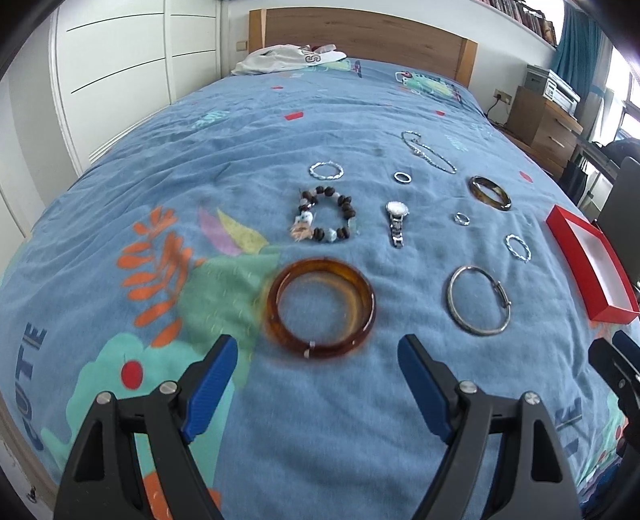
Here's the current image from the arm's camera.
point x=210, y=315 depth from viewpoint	0.16 metres
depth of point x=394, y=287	0.19 metres
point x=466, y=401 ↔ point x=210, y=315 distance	0.16 metres
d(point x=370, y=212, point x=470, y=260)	0.11 metres
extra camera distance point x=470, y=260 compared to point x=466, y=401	0.15 metres
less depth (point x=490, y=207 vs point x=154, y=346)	point x=154, y=346
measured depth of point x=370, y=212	0.24 metres
